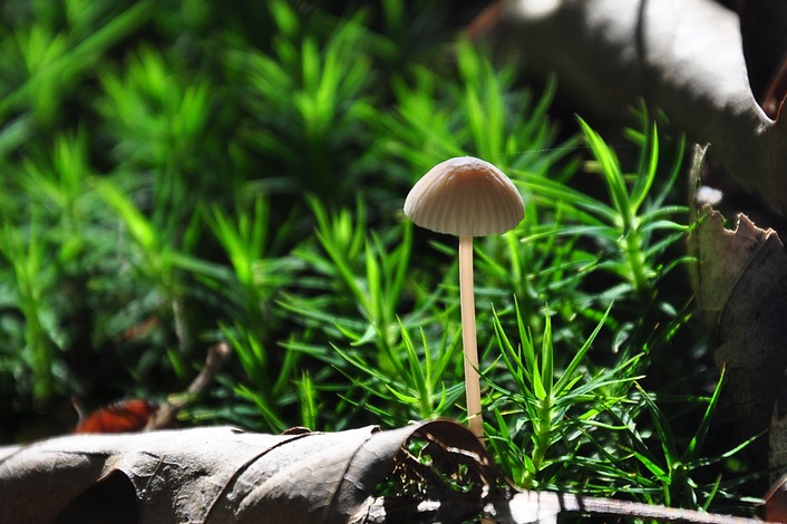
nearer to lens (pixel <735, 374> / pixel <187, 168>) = Pixel <735, 374>
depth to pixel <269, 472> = 20.5 cm
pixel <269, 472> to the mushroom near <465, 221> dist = 3.8 cm
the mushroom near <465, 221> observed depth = 20.5 cm
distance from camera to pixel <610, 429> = 21.7 cm
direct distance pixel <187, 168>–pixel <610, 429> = 8.9 cm
